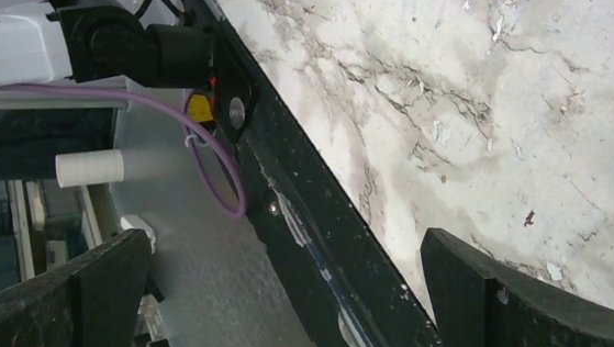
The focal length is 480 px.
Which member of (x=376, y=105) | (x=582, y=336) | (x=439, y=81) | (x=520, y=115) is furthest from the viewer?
(x=376, y=105)

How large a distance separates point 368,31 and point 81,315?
0.254 meters

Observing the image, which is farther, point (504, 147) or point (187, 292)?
point (187, 292)

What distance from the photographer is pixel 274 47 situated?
0.401m

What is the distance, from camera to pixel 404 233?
295 millimetres

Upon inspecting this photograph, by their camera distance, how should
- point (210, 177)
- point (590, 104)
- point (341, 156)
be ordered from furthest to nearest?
point (210, 177) → point (341, 156) → point (590, 104)

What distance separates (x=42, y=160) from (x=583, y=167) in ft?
2.936

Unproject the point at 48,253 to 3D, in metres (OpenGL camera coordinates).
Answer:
(-1.149, -0.355, -2.098)

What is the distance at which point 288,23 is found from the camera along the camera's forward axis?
38.1 cm

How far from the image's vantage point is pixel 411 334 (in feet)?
0.980

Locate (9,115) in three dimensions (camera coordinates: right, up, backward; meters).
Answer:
(-0.489, 0.095, -0.773)

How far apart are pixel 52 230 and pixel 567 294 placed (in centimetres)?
242.5

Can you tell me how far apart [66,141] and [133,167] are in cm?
15.7

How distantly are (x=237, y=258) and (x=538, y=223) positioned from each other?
335mm

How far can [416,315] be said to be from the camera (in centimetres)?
29.4

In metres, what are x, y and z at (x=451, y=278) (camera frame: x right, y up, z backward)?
(0.037, -0.027, -0.120)

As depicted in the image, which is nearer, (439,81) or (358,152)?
(439,81)

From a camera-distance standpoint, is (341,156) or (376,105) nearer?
(376,105)

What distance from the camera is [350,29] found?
0.319m

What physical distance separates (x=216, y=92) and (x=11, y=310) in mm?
411

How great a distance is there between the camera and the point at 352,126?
1.078ft

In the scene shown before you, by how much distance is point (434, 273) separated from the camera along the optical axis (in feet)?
0.450

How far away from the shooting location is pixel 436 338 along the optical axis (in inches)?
11.11
